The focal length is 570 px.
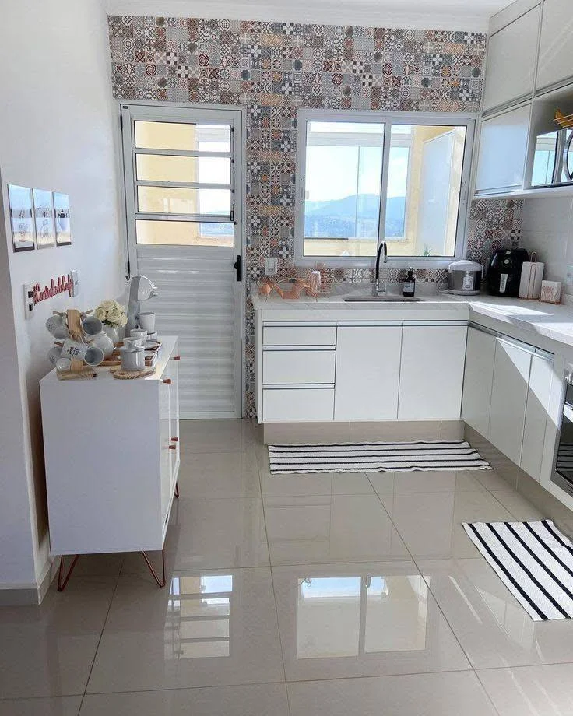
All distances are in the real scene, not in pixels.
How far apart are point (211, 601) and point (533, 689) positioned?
1175 millimetres

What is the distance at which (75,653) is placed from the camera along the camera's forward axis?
1971 mm

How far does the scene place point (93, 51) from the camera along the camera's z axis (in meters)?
3.17

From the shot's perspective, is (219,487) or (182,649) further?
(219,487)

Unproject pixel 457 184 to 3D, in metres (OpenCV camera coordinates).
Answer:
(1.24, -1.26, 4.14)

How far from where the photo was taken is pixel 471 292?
13.2 ft

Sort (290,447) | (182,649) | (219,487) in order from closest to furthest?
(182,649)
(219,487)
(290,447)

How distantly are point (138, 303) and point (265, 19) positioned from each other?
2.28 m

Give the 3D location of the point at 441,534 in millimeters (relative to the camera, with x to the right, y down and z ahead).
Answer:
(752, 858, 2775)

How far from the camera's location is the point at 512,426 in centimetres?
317

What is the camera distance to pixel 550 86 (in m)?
3.20

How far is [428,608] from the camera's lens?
2.23m

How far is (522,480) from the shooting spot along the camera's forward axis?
3.21 m

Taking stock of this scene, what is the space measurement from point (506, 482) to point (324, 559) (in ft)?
4.56

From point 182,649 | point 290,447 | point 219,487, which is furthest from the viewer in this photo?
point 290,447

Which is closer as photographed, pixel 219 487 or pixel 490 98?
pixel 219 487

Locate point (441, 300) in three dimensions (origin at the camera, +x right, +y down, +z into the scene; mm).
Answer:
(1048, -388, 3865)

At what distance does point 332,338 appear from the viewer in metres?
3.64

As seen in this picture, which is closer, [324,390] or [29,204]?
[29,204]

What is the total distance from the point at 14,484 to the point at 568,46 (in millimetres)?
3413

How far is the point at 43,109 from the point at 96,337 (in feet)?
3.12

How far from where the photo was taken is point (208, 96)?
3.79 metres

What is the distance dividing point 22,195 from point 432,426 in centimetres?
294
